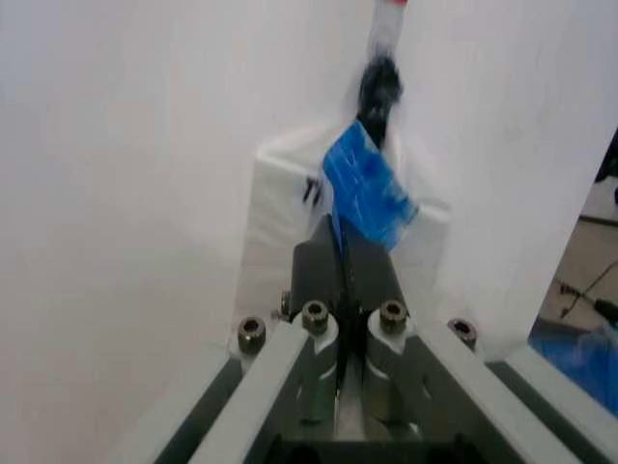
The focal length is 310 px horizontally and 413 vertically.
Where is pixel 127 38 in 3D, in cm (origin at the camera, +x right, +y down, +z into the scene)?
(-18.6, -15.4, 32.3)

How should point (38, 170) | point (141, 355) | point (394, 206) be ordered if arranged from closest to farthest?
1. point (394, 206)
2. point (38, 170)
3. point (141, 355)

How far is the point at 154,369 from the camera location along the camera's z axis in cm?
44.9

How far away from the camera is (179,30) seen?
334mm

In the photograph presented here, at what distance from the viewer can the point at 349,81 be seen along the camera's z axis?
404mm

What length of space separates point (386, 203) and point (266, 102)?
0.278 metres

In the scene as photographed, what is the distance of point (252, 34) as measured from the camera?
14.00 inches

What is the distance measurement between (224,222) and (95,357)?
0.724ft

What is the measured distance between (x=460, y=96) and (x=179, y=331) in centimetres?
47.9

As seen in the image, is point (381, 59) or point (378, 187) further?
point (381, 59)

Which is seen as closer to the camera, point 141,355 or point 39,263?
point 39,263

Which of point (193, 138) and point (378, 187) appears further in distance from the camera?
point (193, 138)

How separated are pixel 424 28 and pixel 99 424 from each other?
0.612 m

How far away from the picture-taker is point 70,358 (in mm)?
408

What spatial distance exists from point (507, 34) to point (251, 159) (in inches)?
15.46

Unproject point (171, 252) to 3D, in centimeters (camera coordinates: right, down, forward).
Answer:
(-17.5, 1.6, 40.5)

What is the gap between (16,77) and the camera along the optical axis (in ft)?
1.009

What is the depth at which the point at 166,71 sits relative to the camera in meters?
0.342

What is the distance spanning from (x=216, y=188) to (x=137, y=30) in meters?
0.150

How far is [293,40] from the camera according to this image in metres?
0.370

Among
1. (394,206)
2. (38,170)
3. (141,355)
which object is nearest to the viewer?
(394,206)

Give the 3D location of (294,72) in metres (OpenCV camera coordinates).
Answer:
(-0.015, -0.149, 0.382)

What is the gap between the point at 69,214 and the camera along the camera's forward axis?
1.171 ft
